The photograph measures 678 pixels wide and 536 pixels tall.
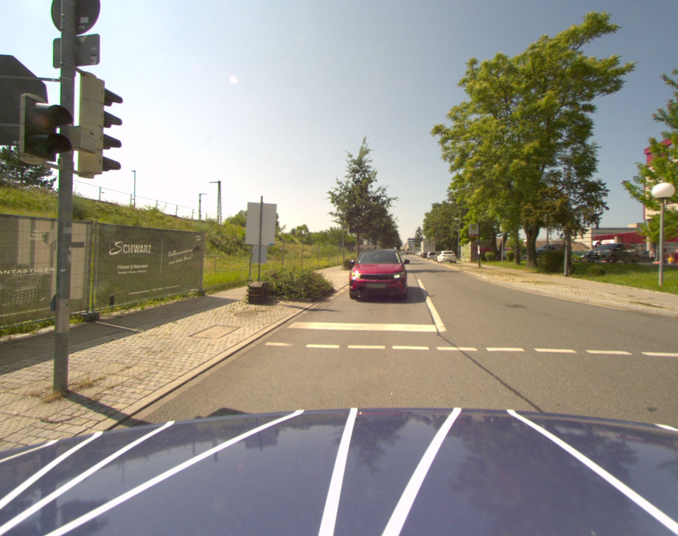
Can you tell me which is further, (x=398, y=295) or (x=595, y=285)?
(x=595, y=285)

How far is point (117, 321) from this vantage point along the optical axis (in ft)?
22.9

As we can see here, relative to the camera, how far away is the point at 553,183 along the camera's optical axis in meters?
18.2

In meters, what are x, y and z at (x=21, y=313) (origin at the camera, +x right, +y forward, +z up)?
(-5.18, 5.33, -0.74)

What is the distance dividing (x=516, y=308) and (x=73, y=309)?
10121 millimetres

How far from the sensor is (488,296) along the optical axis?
10.2 metres

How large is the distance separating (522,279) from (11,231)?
16.9m

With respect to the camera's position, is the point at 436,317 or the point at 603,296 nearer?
the point at 436,317

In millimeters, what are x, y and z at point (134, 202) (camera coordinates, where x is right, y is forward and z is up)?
(-22807, 35196, 7368)

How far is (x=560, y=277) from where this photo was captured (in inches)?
598

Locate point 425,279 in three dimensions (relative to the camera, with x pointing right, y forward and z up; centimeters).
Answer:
(478, 1663, -63)

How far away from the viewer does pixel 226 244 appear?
30.2 metres

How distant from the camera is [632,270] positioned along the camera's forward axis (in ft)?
46.7

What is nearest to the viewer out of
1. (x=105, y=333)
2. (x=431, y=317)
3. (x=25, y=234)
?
(x=25, y=234)

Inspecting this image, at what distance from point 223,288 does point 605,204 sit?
1819 centimetres

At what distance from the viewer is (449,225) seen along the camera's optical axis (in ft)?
166

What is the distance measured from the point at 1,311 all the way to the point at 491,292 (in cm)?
1256

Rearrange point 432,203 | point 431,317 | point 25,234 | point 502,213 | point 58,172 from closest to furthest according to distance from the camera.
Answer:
point 58,172
point 25,234
point 431,317
point 502,213
point 432,203

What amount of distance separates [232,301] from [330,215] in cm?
1562

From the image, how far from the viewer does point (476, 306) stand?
8.63 metres

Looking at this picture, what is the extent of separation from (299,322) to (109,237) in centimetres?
435

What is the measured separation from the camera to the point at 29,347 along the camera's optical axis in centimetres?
530

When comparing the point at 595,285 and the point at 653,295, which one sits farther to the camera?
the point at 595,285
